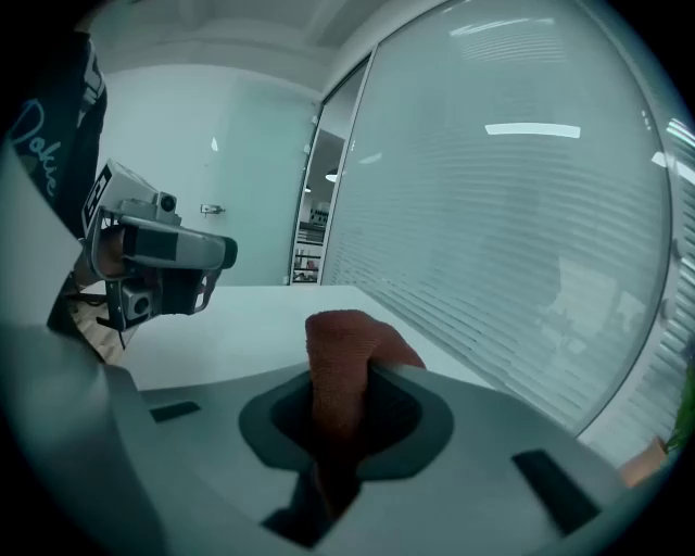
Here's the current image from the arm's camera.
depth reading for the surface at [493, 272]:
27.1 centimeters.
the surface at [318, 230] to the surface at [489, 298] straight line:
217.5 centimeters.
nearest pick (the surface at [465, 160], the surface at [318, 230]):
The surface at [465, 160].
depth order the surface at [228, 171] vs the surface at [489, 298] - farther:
The surface at [228, 171].
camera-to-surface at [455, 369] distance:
28.1 centimeters.
